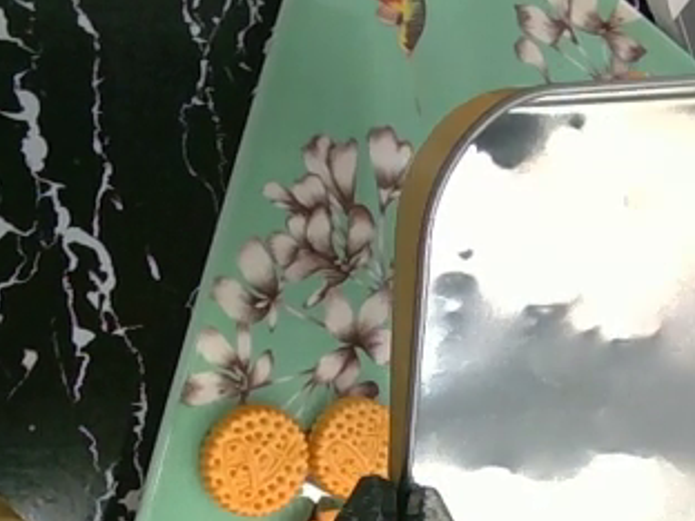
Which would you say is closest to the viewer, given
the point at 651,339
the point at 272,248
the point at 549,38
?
the point at 651,339

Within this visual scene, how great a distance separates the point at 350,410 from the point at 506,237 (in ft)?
0.829

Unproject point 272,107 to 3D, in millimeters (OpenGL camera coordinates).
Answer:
(-31, 64, -384)

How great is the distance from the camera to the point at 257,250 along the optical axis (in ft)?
1.242

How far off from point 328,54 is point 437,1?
6.9 cm

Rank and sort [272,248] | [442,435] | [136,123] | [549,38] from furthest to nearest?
[549,38], [272,248], [136,123], [442,435]

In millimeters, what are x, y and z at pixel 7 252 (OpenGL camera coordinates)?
(-123, 2, -328)

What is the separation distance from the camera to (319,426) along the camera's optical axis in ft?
1.262

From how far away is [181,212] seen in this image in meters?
0.364

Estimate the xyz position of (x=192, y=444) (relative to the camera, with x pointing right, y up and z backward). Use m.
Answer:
(-0.064, -0.076, -0.360)

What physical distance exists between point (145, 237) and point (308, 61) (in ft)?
0.350

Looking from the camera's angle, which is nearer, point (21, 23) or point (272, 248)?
point (21, 23)

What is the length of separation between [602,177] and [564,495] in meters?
0.065

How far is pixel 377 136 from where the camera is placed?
16.24 inches

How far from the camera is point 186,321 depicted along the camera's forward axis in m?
0.364

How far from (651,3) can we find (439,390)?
43.6 cm

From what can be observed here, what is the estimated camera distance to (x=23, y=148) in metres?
0.332

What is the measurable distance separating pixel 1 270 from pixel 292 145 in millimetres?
131

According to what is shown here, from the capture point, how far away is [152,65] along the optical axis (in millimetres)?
359

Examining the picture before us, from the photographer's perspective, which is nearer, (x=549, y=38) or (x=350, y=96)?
(x=350, y=96)

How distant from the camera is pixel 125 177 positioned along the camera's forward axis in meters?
0.352

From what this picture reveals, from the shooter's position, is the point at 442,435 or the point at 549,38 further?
the point at 549,38

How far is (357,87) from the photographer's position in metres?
0.407
